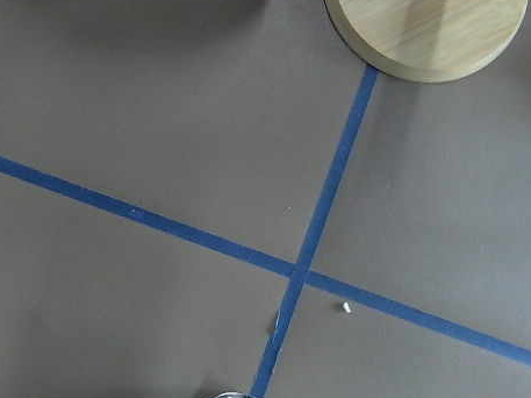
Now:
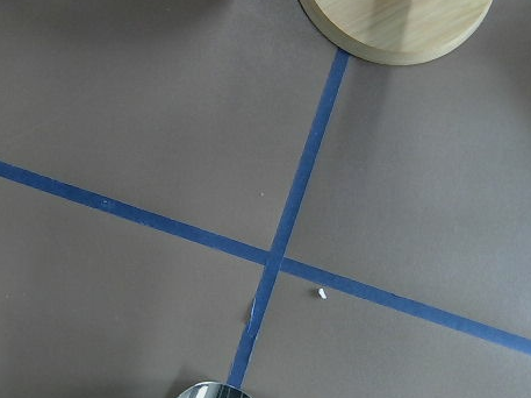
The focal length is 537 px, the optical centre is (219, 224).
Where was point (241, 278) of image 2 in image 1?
[266, 290]
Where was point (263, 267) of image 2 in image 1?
[288, 279]
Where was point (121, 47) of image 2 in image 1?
[153, 58]
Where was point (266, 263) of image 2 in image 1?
[292, 276]
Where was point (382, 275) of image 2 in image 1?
[407, 290]
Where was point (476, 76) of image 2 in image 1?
[504, 95]
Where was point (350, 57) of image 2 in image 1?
[379, 73]
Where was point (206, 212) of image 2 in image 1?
[233, 223]
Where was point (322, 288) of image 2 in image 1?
[347, 302]
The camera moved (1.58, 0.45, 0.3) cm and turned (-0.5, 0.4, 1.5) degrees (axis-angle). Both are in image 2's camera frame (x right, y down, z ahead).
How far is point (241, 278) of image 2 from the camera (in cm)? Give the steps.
Match in image 1: (266, 290)
Lens distortion: small
Corrected for the turn = (266, 290) rotated by (0.5, -0.4, -1.5) degrees = (264, 284)
Shift in x = 264 - 241 = 23 px
Pixels from centre = 264 - 219 = 45 px
Depth = (focal length * move right - pixels from centre * move ahead) / shift = (537 * 1.58 - 45 * 0.3) / 23 = (848.46 - 13.5) / 23 = 834.96 / 23 = 36.3 cm
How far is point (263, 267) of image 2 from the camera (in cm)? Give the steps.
Match in image 1: (288, 279)
Lens distortion: small
Corrected for the turn = (288, 279) rotated by (0.5, -0.4, -1.5) degrees = (285, 272)
Shift in x = 285 - 263 = 22 px
Pixels from centre = 285 - 219 = 66 px
Depth = (focal length * move right - pixels from centre * move ahead) / shift = (537 * 1.58 - 66 * 0.3) / 22 = (848.46 - 19.8) / 22 = 828.66 / 22 = 37.7 cm
